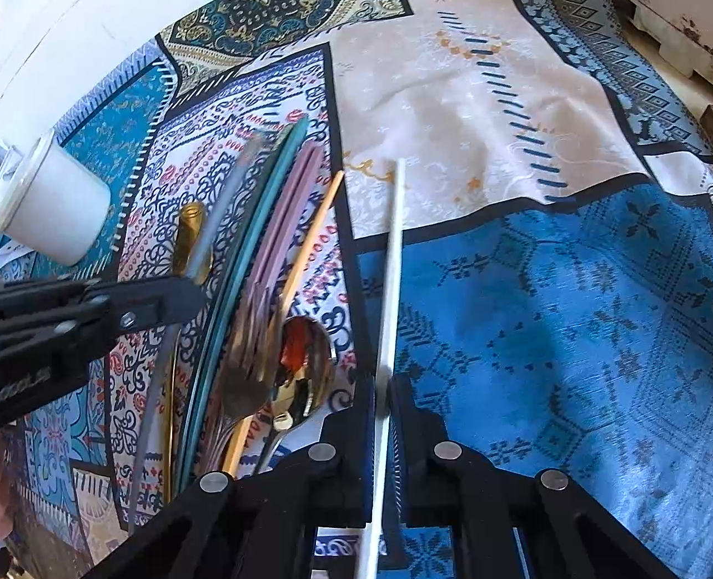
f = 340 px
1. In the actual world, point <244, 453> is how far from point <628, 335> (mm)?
Approx. 172 millimeters
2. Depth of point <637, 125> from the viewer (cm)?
Approx. 12.8 centimeters
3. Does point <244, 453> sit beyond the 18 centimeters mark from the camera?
No
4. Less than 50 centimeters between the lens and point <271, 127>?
Yes
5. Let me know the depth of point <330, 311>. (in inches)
Approx. 5.7 inches
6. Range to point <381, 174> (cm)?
Approx. 16.1 centimeters
